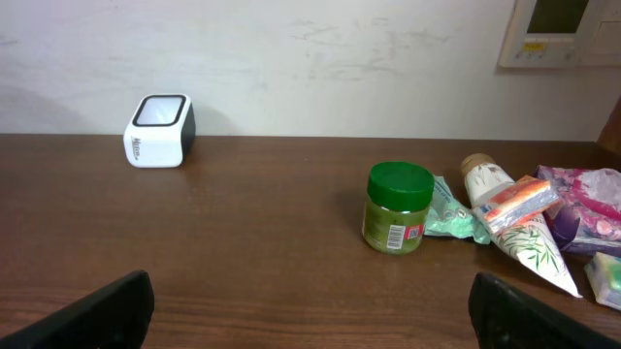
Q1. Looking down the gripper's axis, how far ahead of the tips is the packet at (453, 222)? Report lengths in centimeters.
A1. Approximately 22.5 cm

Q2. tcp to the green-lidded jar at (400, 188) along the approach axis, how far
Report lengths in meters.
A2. Approximately 0.203 m

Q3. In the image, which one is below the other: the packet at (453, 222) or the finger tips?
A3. The finger tips

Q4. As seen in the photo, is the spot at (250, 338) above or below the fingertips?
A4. Below

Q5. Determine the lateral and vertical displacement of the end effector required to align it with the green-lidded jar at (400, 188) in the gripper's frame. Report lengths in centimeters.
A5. Right 8.9 cm / down 7.0 cm

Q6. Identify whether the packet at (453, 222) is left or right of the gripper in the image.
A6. Right

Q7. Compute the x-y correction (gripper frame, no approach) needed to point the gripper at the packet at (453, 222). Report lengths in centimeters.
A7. Right 16.1 cm / down 12.3 cm

